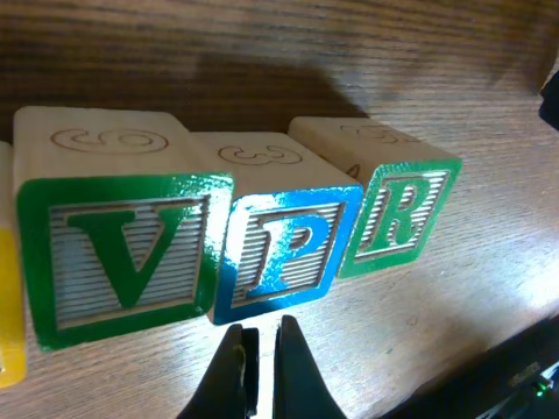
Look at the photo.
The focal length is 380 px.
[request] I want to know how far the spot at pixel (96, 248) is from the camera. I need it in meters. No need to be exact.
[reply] 0.05
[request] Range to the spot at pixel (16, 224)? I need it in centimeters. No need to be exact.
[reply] 5
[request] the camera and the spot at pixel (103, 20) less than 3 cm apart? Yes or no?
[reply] No.
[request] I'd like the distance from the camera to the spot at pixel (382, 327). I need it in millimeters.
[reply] 187
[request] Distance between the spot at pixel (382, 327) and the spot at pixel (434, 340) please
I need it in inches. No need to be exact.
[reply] 3
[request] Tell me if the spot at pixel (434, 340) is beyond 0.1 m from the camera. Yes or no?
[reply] Yes.
